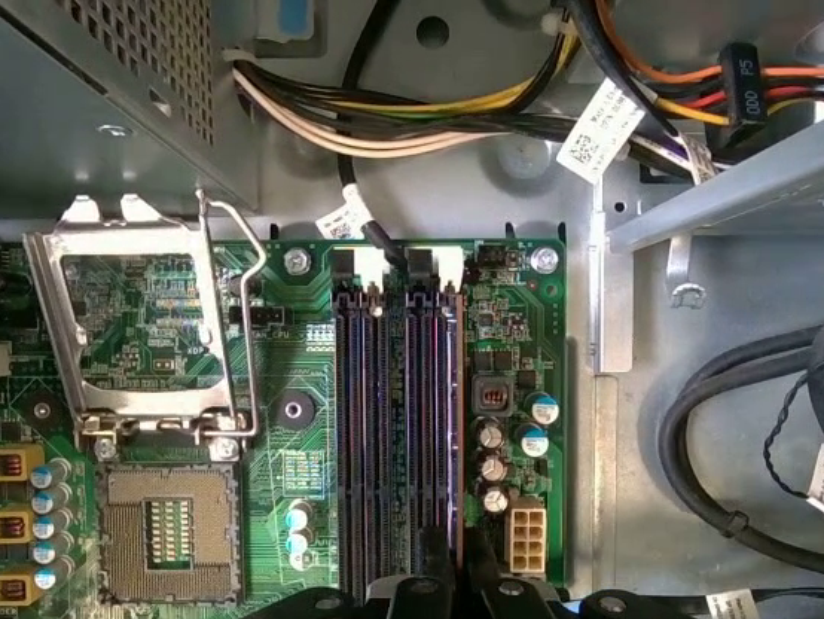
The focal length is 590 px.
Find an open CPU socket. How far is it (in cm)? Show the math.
Location: (162, 527)
Opposite edges: (103, 535), (237, 533)
Size in pixels = √((237 − 103)² + (535 − 533)²) = 134 px
Real size ≈ 4.1 cm
Depth = focal length × real size / size in pixels = 590 × 4.1 / 134 = 18.1 cm
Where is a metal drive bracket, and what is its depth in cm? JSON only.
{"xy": [771, 179], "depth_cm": 9.7}
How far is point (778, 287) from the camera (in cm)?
18.6
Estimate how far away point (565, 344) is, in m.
0.176
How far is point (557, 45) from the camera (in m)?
0.154
